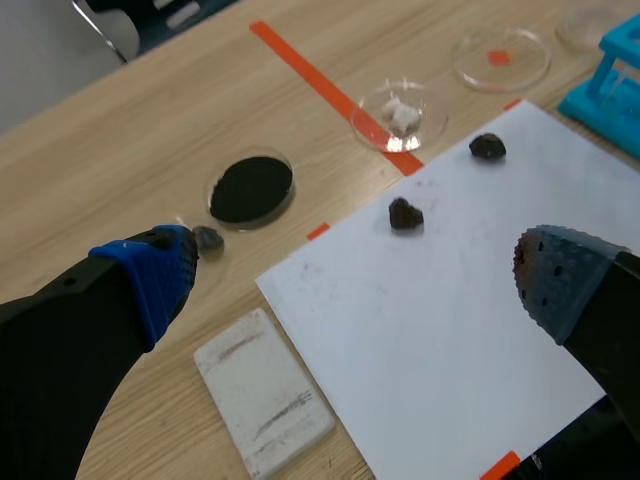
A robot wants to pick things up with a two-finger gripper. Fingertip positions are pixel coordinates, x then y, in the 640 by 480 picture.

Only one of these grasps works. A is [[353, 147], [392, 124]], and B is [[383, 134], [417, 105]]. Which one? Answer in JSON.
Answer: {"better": "B", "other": "finger_hits_object"}

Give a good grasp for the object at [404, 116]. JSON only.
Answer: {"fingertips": [[381, 130], [417, 106]]}

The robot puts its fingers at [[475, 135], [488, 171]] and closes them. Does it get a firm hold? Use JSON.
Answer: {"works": true}

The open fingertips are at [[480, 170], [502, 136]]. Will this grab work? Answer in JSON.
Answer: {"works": true}

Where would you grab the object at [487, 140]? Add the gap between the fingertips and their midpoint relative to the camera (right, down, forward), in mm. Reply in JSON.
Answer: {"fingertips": [[475, 126], [499, 181]], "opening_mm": 64, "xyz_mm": [140, -82, 337]}

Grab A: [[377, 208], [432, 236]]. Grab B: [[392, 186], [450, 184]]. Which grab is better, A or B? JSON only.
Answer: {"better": "A", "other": "misses"}

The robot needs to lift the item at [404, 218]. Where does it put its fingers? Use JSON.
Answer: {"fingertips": [[376, 222], [436, 219]]}

